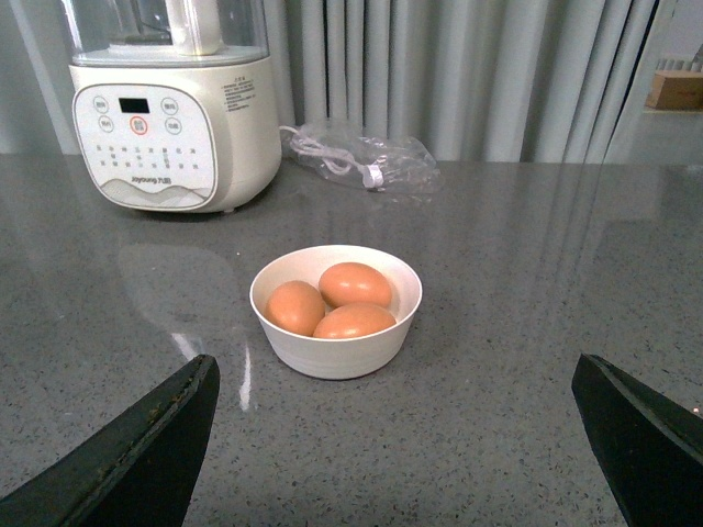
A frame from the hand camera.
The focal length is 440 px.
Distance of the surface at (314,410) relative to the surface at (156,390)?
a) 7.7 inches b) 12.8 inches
a
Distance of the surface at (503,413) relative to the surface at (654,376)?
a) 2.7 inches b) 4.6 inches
b
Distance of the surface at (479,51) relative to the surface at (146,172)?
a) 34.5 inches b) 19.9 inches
b
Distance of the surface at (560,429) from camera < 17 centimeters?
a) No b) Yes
a
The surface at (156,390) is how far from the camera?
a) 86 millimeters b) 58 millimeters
a
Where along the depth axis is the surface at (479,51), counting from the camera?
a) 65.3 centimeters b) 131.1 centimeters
a
